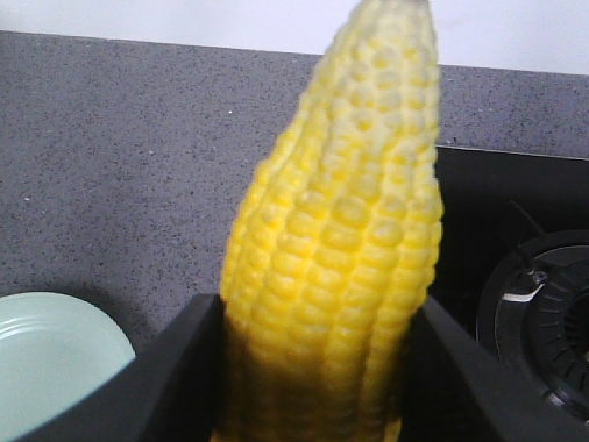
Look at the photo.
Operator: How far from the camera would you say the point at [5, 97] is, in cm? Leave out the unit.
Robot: 60.7
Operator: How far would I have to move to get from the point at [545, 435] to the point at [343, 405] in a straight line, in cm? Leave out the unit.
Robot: 4.3
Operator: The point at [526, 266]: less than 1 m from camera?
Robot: Yep.
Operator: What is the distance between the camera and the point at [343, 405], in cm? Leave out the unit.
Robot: 10.8
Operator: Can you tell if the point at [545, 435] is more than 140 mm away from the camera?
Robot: Nope.
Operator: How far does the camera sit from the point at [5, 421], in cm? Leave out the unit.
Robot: 42.8
